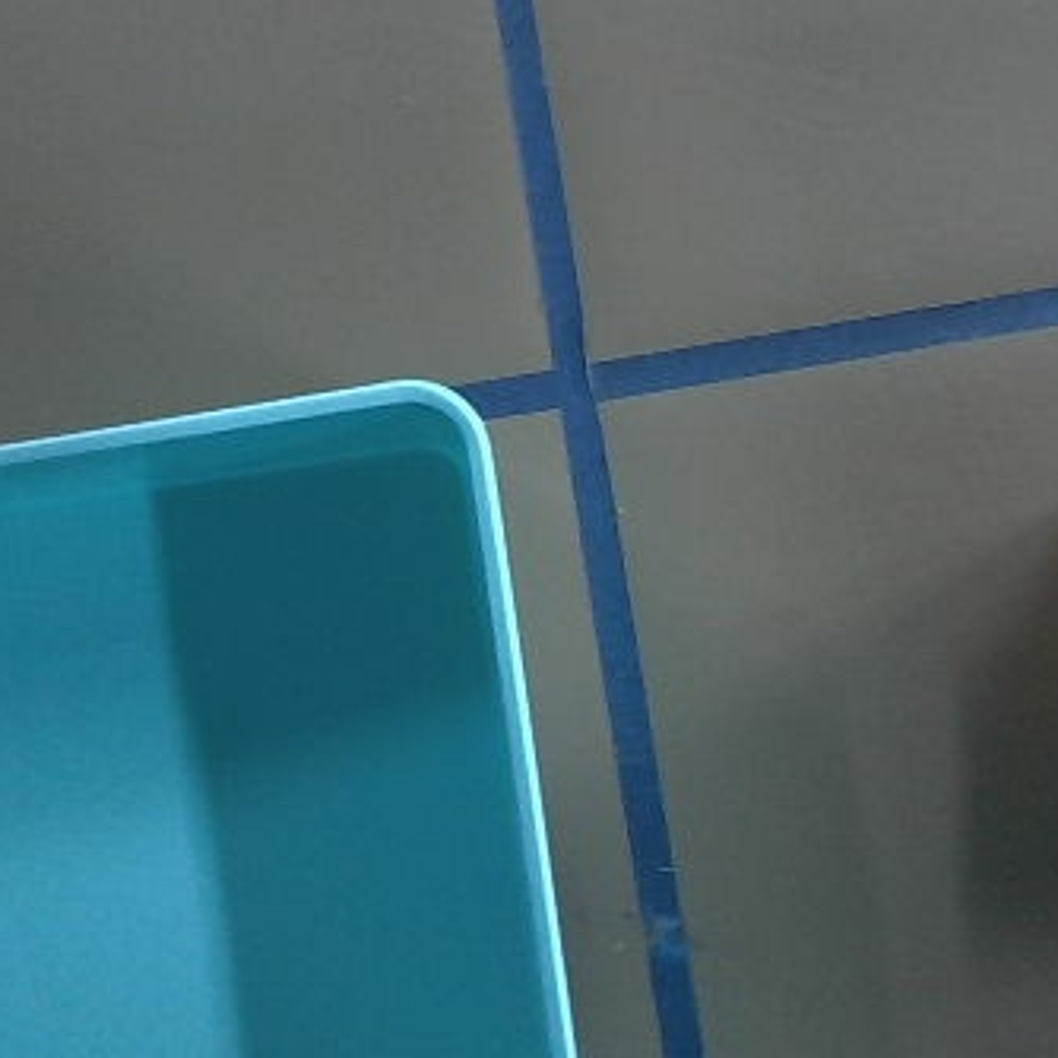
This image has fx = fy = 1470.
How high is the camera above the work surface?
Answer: It's 372 mm up.
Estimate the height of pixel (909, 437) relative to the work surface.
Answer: Its height is 0 mm.
